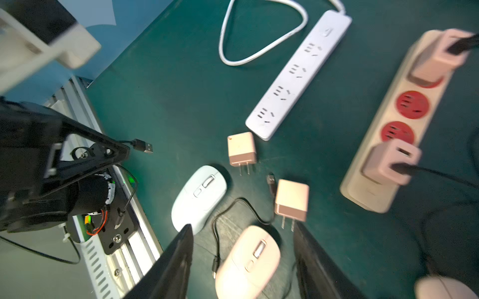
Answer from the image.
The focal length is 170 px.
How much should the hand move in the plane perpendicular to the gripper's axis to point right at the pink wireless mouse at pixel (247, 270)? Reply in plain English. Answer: To center the pink wireless mouse at pixel (247, 270) on the tool axis, the gripper moves 0.9 centimetres right and 14.6 centimetres down.
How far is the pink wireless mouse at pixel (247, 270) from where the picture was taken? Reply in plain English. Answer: The camera is separated from the pink wireless mouse at pixel (247, 270) by 21.5 centimetres.
